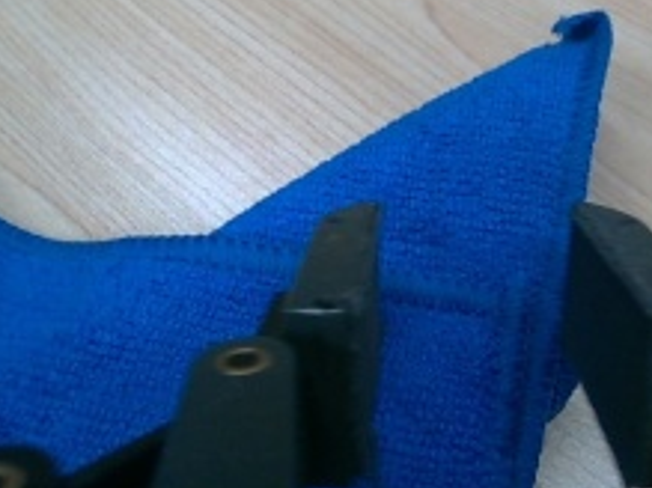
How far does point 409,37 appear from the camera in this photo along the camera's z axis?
16.0 centimetres

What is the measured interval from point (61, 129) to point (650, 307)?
5.43 inches

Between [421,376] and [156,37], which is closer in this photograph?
[421,376]

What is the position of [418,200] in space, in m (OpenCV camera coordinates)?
(0.017, -0.008, 0.116)

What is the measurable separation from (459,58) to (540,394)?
0.304 ft

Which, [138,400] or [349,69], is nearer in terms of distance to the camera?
[138,400]

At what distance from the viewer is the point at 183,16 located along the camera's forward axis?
170 mm

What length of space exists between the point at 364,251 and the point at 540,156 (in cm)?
4.5

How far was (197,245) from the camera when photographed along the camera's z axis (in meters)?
0.116

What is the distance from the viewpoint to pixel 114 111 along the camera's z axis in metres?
0.160

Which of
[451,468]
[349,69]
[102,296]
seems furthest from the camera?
[349,69]

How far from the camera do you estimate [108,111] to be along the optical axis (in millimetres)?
160

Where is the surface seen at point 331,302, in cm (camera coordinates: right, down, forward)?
(0.1, 0.6, 7.4)

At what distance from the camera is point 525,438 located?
93mm

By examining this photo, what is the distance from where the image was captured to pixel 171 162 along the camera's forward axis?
153 millimetres

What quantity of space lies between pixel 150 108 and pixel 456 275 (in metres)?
0.090

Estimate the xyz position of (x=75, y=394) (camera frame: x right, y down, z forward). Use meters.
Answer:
(-0.037, 0.023, 0.105)

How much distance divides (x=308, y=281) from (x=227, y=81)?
95 mm

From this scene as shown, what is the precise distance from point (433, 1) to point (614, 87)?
52 mm

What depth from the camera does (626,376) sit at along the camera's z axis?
0.073 meters

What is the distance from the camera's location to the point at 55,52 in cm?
16.9

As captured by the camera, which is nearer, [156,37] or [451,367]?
[451,367]

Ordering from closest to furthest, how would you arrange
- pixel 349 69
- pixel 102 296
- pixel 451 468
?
pixel 451 468, pixel 102 296, pixel 349 69
